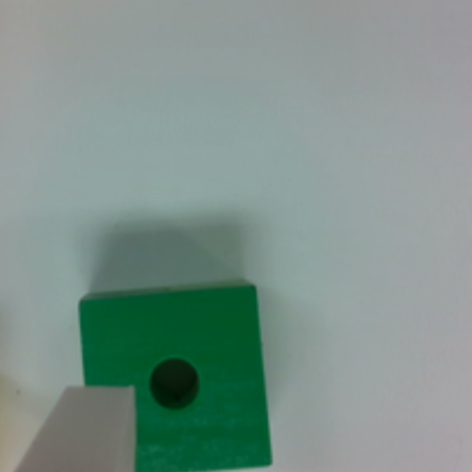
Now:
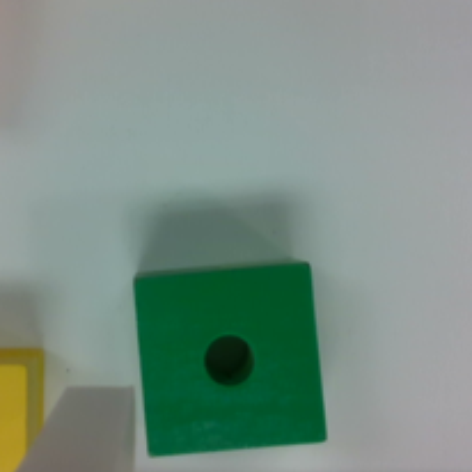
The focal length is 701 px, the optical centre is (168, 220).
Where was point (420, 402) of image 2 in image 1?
[370, 423]
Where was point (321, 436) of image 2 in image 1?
[266, 460]
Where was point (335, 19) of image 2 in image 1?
[287, 41]
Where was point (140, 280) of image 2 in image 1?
[86, 302]
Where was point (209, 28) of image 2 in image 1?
[162, 49]
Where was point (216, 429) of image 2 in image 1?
[161, 453]
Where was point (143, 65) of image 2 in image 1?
[95, 85]
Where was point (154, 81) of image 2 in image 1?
[107, 101]
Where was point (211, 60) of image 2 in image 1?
[164, 81]
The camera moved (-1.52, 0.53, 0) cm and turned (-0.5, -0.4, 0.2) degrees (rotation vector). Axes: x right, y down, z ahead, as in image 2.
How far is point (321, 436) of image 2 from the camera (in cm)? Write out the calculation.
Same point in image 1: (266, 460)
Lens distortion: small
With the camera's turn undone = (266, 460) rotated by (0.5, 0.4, -0.2) degrees = (272, 453)
Shift in x = 272 − 321 = -49 px
Pixels from centre = 272 − 168 = 104 px
Depth = (focal length × move right − pixels from centre × move ahead) ÷ shift = (701 × (-1.52) − 104 × 0) ÷ (-49) = (-1065.52 − 0) ÷ (-49) = -1065.52 ÷ (-49) = 21.7 cm
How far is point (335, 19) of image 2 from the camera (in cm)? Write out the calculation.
Same point in image 1: (287, 41)
Lens distortion: small
With the camera's turn undone = (287, 41) rotated by (0.5, 0.4, -0.2) degrees = (292, 34)
Shift in x = 292 − 335 = -43 px
Pixels from centre = 292 − 168 = 124 px
Depth = (focal length × move right − pixels from centre × move ahead) ÷ shift = (701 × (-1.52) − 124 × 0) ÷ (-43) = (-1065.52 − 0) ÷ (-43) = -1065.52 ÷ (-43) = 24.8 cm
